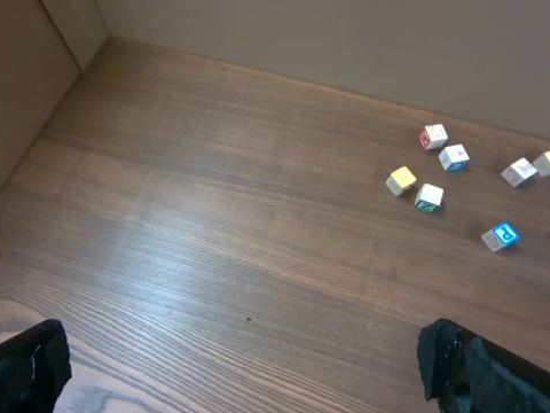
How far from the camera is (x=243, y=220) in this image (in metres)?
0.599

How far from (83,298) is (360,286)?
415 mm

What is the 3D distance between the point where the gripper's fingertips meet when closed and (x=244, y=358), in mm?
453

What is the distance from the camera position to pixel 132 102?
0.703m

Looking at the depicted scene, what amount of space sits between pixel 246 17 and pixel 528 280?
0.612 meters

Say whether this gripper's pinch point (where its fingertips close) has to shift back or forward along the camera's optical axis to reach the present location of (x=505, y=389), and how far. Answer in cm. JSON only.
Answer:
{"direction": "back", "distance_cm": 2.4}

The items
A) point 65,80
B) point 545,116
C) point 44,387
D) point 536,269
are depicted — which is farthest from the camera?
point 65,80

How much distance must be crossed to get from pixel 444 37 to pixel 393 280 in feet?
1.205

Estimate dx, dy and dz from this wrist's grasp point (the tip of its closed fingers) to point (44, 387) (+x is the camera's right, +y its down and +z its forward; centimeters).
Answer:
(-4.6, 0.8, -1.3)

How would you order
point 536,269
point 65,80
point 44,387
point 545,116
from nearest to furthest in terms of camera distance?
point 44,387
point 536,269
point 545,116
point 65,80

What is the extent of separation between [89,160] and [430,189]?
0.578 m

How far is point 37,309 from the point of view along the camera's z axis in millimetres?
530

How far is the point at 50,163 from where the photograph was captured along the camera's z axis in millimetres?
641

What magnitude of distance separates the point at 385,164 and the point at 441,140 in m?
0.097

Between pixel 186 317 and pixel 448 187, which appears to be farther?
pixel 448 187

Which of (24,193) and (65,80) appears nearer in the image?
(24,193)

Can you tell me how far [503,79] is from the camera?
0.597 m

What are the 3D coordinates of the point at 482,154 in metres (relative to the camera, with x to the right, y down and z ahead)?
(0.358, -0.090, 0.664)

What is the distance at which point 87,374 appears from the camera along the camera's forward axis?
495 millimetres

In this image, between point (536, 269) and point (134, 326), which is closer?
point (134, 326)

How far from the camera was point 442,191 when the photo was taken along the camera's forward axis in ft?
1.944

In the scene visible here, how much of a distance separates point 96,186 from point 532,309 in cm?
70.4

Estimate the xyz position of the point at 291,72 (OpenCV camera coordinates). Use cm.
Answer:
(3.1, -25.7, 72.0)

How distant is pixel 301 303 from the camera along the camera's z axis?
1.787ft

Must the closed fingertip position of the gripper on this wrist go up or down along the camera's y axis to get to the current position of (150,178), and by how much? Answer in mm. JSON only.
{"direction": "up", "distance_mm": 82}

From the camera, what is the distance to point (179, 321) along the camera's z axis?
1.732ft

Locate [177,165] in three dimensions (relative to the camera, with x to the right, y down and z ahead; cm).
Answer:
(-17.2, -7.1, 64.3)
